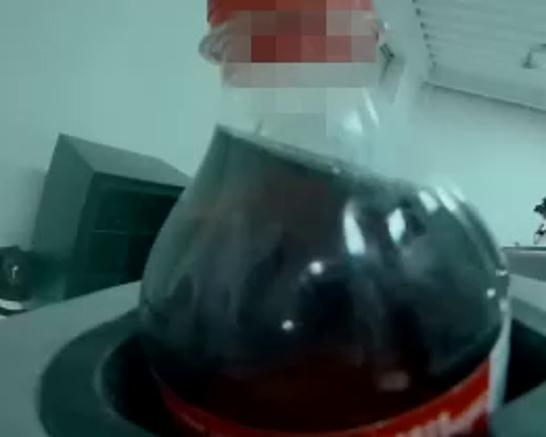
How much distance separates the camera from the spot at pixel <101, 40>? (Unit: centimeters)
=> I'd estimate 105.4 centimeters.
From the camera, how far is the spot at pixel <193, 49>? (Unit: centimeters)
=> 139.2 centimeters.
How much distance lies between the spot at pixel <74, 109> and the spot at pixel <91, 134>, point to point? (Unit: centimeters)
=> Best guess: 13.0 centimeters.
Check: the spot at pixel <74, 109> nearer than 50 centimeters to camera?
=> No.
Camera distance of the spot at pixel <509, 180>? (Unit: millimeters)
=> Somewhere near 3483 millimeters.
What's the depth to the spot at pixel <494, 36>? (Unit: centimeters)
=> I'd estimate 240.7 centimeters.
